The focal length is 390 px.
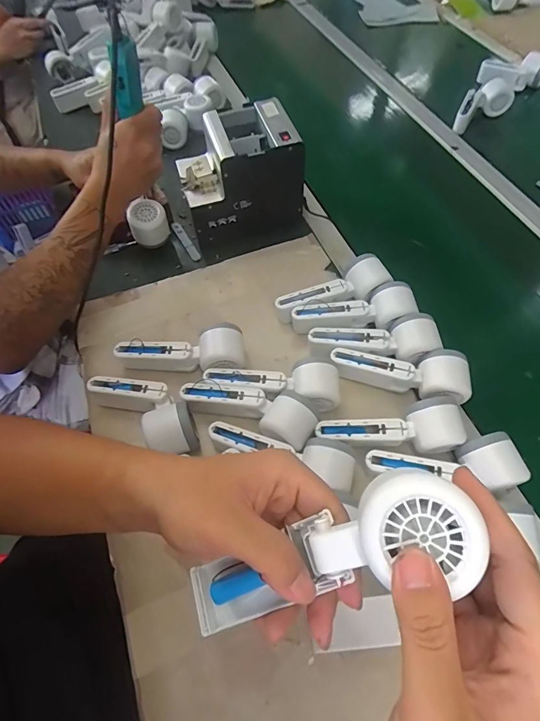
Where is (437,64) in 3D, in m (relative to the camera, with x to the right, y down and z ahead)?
(0.487, -0.858, 1.145)

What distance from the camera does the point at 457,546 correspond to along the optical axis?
18.1cm

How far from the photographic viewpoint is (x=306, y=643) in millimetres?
381

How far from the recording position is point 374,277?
550 mm

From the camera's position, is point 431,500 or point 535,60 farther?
point 535,60

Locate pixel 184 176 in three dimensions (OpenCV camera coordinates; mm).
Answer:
(-137, -294, 631)

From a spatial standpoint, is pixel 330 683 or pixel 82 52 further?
pixel 82 52

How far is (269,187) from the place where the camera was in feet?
1.991

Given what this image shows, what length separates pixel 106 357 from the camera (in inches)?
21.37

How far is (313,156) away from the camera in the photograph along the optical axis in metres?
1.042

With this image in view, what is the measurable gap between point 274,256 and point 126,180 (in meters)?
0.239

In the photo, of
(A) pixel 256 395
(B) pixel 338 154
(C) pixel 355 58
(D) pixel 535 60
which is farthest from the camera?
(C) pixel 355 58

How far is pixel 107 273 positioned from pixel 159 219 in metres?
0.121

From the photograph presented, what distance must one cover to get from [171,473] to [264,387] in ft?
0.789

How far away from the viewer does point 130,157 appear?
1.730 feet

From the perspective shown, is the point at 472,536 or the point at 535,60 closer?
the point at 472,536

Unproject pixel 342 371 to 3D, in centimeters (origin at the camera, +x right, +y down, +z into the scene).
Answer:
(9.3, 1.4, 50.9)

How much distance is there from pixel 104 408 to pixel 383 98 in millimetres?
1574

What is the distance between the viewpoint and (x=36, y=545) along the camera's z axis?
509 millimetres

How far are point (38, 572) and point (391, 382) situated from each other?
1.605ft

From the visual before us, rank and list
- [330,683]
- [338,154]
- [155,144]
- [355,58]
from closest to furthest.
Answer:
[330,683]
[155,144]
[338,154]
[355,58]

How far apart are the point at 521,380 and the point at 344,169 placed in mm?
840

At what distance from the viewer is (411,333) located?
0.504m
